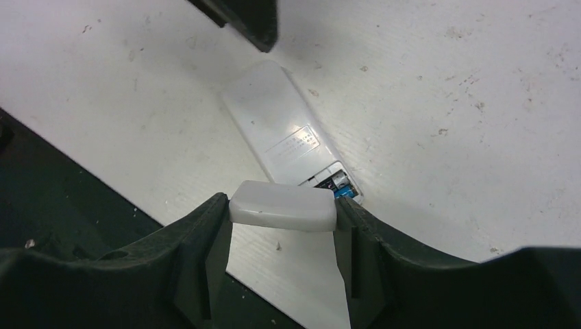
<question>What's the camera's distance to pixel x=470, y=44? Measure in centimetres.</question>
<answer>22.9 centimetres</answer>
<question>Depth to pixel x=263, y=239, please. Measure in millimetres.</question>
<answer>228 millimetres</answer>
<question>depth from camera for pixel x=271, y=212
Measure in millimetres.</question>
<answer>128 millimetres</answer>
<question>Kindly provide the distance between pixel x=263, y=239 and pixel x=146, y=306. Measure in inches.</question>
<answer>6.7 inches</answer>
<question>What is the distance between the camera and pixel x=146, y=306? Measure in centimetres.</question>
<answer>6.0 centimetres</answer>
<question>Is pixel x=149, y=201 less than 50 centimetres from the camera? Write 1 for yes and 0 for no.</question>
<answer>1</answer>
